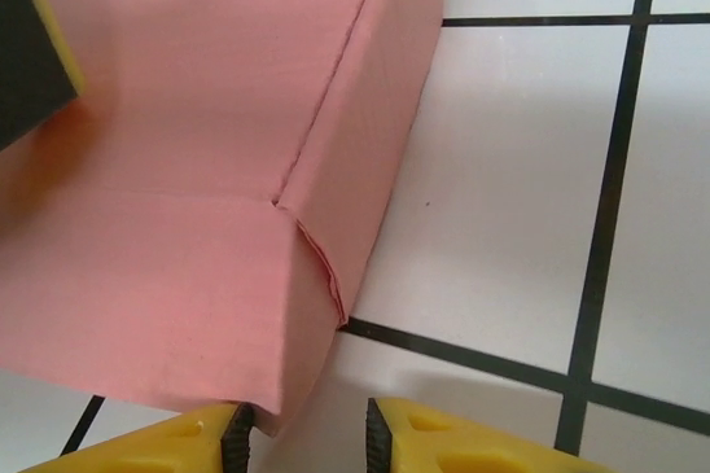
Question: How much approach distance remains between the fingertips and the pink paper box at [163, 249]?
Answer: 15 millimeters ahead.

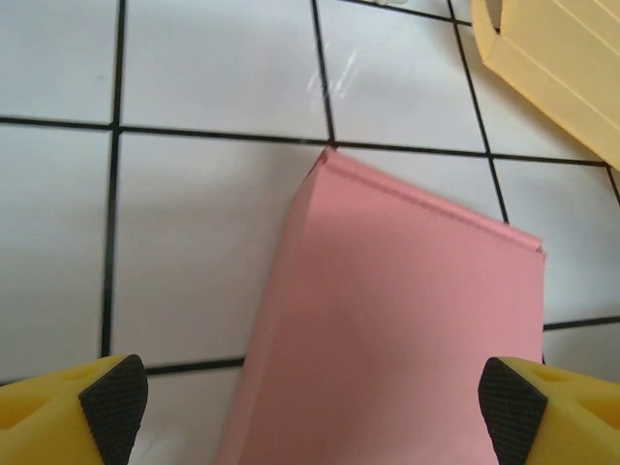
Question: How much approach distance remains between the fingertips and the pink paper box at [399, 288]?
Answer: 46 millimeters ahead.

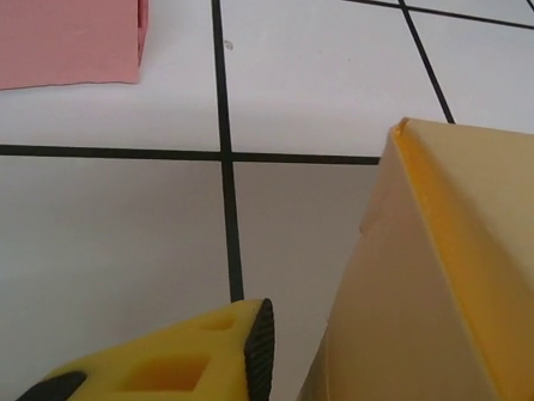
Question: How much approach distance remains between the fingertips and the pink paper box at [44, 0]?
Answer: 70 millimeters ahead.

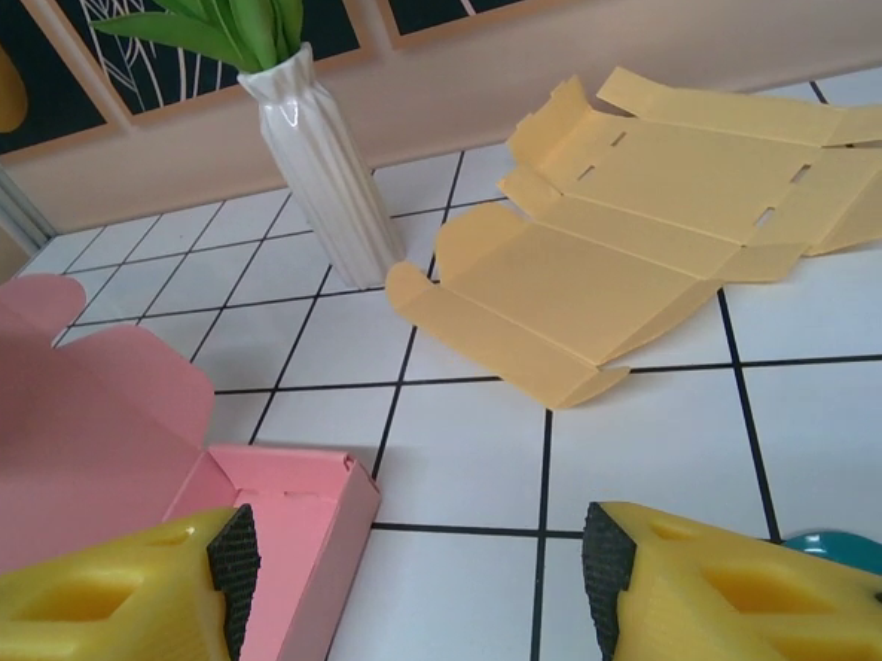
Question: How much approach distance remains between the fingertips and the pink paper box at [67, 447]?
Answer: 169 millimeters ahead.

